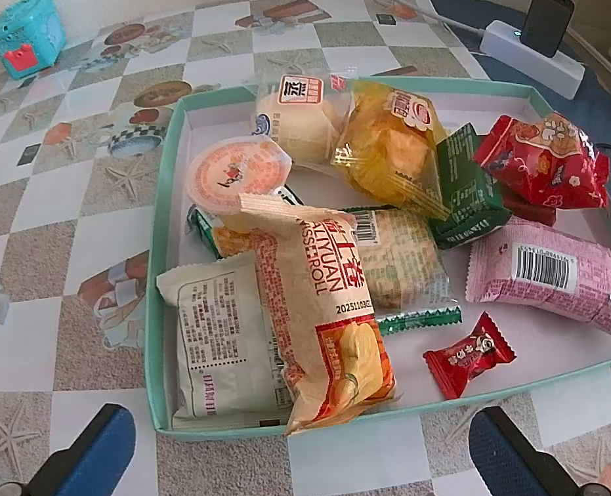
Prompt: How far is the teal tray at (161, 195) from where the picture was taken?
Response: ~22.2 cm

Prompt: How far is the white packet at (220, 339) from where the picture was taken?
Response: ~17.3 cm

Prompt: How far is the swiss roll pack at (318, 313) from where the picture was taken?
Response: ~14.6 cm

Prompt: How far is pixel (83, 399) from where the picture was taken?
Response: ~18.3 cm

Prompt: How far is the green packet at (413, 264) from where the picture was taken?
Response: ~19.7 cm

